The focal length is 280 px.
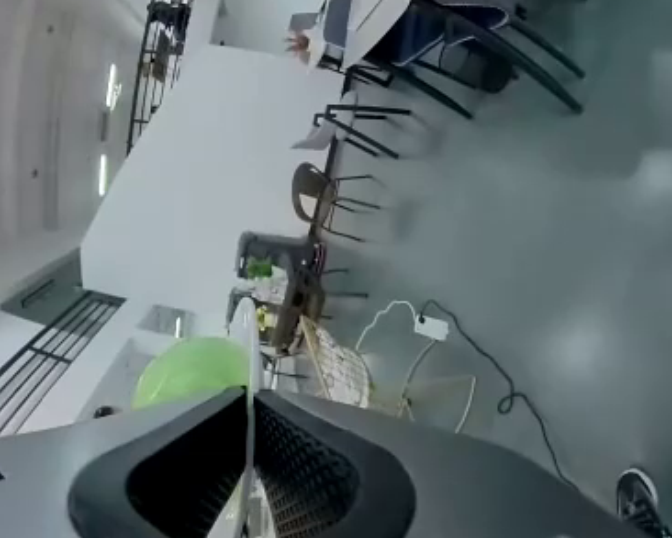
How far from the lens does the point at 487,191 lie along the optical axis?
1298mm

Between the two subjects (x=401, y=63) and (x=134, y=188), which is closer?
(x=401, y=63)

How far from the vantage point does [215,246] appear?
3473 millimetres

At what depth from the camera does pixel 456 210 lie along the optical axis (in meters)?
1.503

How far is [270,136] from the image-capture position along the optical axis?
10.452 feet

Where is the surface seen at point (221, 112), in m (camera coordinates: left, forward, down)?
(1.355, 2.992, -2.009)

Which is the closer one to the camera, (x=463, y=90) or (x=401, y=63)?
(x=401, y=63)

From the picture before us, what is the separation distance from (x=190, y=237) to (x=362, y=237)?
2354 millimetres

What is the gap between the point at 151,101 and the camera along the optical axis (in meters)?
3.746

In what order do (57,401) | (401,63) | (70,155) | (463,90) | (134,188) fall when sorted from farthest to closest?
(70,155) → (134,188) → (57,401) → (463,90) → (401,63)

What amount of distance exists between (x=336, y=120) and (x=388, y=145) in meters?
0.600

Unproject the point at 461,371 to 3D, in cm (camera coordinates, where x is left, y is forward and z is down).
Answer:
(-59.9, 127.9, 46.9)

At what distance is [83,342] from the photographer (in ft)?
8.565

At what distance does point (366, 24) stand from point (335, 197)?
5.356ft

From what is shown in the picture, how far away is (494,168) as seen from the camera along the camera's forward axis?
4.113ft

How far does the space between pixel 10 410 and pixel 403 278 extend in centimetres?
396.4

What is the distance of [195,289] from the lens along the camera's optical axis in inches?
142.65
